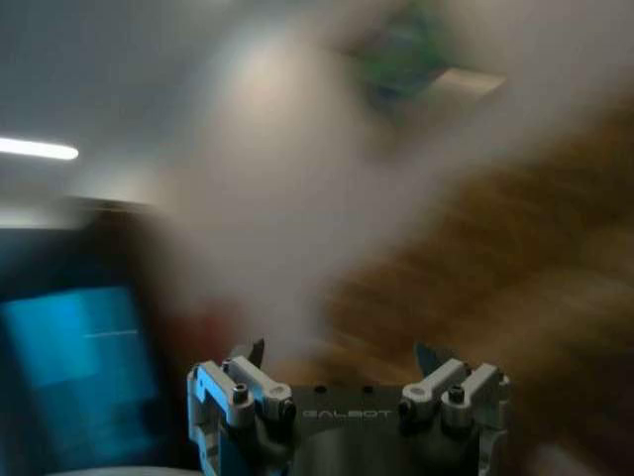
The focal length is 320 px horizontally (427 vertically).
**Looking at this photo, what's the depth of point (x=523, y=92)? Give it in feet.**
About 4.1 feet from the camera.

